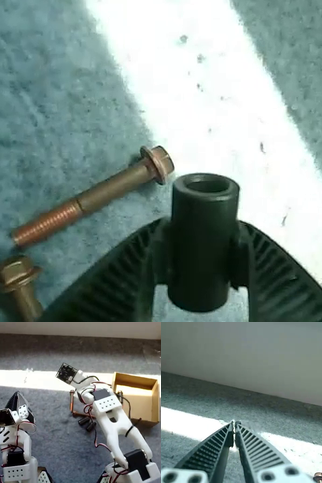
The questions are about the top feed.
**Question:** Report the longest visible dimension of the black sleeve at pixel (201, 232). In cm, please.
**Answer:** 4.0 cm.

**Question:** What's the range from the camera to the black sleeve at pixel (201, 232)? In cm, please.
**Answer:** 11.2 cm.

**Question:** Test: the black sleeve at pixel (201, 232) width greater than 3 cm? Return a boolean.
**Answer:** False

